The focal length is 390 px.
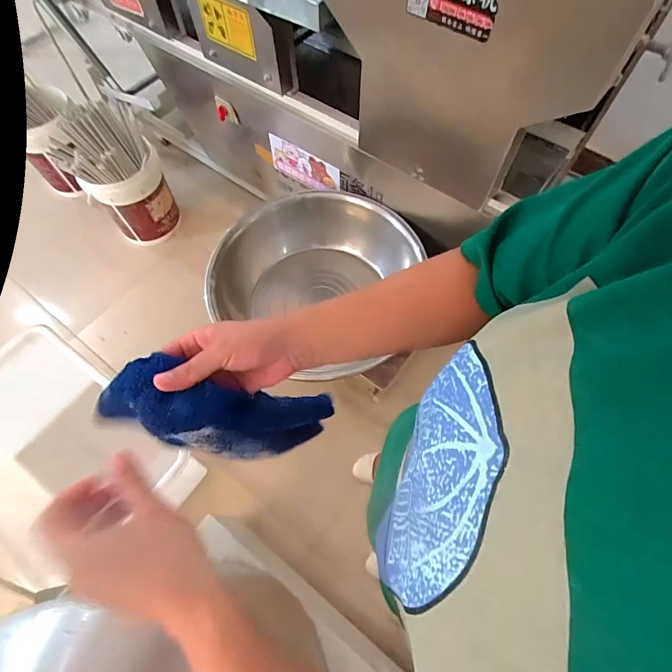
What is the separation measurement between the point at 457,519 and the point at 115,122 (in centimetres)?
168.5

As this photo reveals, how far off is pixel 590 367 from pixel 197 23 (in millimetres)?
1409

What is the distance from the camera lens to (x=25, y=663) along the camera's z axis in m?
0.378

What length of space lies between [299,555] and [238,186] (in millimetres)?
1508

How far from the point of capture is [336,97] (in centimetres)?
142.1

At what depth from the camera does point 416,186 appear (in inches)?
47.76

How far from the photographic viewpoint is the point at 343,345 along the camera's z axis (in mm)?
362

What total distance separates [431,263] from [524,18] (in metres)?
0.549

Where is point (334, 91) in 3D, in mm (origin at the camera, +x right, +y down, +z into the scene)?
(-5, -872, 1405)

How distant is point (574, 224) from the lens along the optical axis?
266 mm

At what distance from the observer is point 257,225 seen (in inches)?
42.92

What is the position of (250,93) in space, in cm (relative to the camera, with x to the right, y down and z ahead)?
(-27.2, -76.5, 124.2)

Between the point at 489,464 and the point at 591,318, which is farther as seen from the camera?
the point at 489,464

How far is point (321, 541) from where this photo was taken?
1.176 meters

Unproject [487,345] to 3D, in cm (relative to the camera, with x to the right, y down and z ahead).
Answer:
(8.9, 0.6, 23.1)

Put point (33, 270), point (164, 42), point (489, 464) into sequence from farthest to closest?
point (33, 270), point (164, 42), point (489, 464)

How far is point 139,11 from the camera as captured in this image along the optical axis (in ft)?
3.960

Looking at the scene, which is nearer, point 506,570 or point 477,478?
point 506,570

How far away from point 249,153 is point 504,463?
5.217ft

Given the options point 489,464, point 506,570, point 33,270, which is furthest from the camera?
point 33,270

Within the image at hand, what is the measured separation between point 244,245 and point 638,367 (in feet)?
3.386

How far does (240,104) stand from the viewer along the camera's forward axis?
1.319 meters

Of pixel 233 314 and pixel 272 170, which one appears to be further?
pixel 272 170
